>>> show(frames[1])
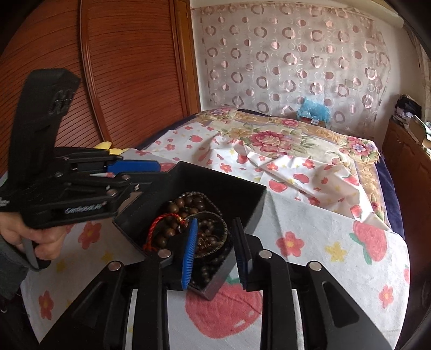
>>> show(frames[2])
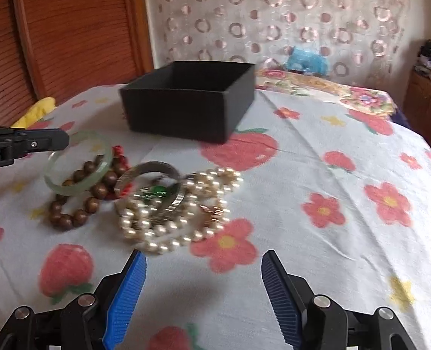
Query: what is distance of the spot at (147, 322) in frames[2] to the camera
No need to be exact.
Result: 0.11m
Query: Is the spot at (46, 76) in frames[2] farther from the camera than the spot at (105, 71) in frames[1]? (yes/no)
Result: Yes
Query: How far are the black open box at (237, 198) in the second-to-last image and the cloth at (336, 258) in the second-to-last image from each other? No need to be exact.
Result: 0.15m
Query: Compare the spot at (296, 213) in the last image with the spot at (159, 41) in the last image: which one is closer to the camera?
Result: The spot at (296, 213) in the last image
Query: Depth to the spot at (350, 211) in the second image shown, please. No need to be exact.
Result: 0.16m
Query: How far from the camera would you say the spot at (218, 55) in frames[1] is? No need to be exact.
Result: 1.60m
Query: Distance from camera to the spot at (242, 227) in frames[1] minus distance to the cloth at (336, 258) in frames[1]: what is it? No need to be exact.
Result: -0.04m
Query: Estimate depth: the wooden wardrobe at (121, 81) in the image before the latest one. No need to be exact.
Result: 0.70m
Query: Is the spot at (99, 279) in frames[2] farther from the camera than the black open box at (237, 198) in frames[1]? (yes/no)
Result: No
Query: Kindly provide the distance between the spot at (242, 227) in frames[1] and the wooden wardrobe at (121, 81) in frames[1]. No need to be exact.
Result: 1.00m
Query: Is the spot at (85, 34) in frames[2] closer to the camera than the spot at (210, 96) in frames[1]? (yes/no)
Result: Yes
